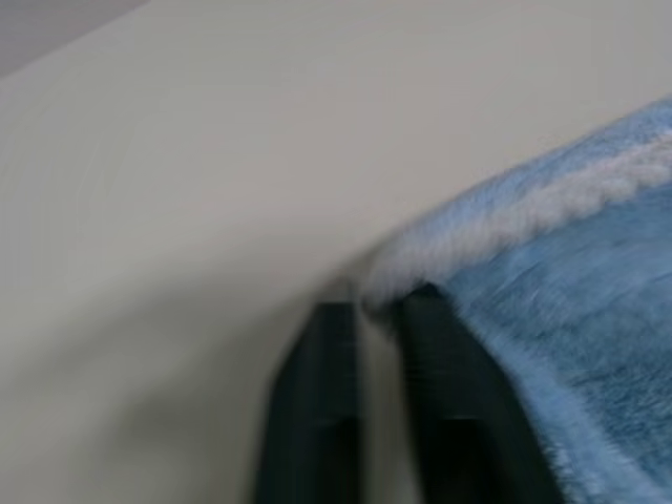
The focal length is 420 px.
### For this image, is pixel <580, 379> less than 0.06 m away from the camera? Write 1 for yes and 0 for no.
0

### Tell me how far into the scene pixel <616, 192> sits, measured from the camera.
Estimated at 0.093 m.

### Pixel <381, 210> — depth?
Maybe 0.125 m.

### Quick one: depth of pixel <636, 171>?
Depth: 0.094 m.

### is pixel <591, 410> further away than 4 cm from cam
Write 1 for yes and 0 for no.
1

